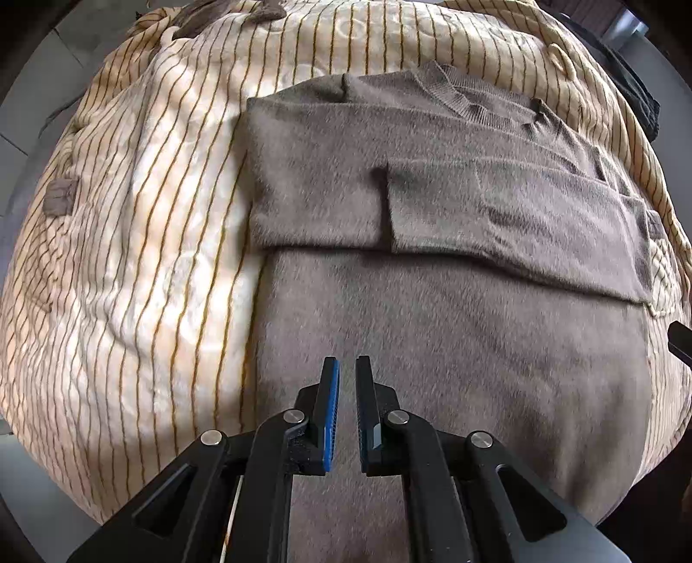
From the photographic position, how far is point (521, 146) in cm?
20.4

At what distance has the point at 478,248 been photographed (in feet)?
0.594

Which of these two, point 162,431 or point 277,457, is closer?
point 277,457

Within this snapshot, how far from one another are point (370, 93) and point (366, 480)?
330 millimetres

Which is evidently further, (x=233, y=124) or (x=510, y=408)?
(x=233, y=124)

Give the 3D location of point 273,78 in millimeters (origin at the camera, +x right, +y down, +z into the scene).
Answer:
(-80, -235, 210)

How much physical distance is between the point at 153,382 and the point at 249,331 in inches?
3.80

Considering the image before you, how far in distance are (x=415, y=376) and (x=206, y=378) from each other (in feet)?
0.486

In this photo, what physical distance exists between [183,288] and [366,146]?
0.192 meters

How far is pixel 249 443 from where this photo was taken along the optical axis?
68 mm

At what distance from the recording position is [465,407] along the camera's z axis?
6.10 inches

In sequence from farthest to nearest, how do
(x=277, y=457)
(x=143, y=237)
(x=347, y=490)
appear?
(x=143, y=237) → (x=347, y=490) → (x=277, y=457)

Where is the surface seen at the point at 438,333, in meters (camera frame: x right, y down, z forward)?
(0.062, 0.027, 0.171)

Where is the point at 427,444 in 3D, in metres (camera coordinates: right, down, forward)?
(0.022, 0.041, 0.062)

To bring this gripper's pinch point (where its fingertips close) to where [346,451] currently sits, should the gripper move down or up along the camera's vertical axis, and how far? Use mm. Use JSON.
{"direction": "down", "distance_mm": 68}

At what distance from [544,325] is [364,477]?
0.178m

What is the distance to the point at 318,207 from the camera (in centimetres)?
18.9

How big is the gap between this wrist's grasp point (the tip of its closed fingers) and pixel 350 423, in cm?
5.4

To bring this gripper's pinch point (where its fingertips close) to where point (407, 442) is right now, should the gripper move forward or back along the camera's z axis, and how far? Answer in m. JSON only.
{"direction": "back", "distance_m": 0.066}

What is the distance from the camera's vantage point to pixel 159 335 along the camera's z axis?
169 mm

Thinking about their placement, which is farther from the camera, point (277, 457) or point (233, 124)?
point (233, 124)

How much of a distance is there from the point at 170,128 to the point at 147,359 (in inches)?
9.10

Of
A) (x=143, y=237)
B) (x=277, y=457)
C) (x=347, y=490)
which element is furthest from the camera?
(x=143, y=237)

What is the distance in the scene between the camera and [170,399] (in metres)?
0.161

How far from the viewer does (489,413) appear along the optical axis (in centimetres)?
15.3

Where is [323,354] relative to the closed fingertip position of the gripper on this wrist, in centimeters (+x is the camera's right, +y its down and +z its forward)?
(-1.5, 0.4, 3.6)

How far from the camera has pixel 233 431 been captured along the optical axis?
162 mm
